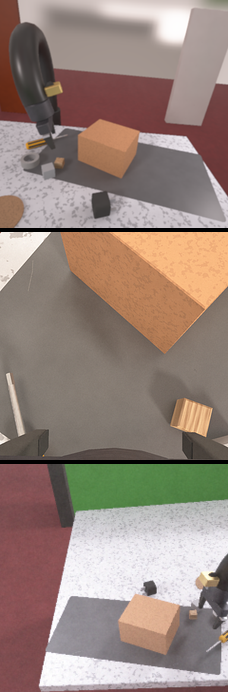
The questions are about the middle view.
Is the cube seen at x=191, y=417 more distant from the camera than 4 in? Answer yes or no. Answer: Yes.
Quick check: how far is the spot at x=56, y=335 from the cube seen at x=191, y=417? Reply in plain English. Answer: Measured in 3D, the distance from the spot at x=56, y=335 to the cube seen at x=191, y=417 is 13.1 cm.
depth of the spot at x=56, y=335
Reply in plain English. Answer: From where the picture was taken, the spot at x=56, y=335 is about 20.7 cm away.
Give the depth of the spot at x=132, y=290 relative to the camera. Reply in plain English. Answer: The spot at x=132, y=290 sits 16.1 cm from the camera.
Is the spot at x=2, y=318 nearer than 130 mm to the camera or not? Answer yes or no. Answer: No.
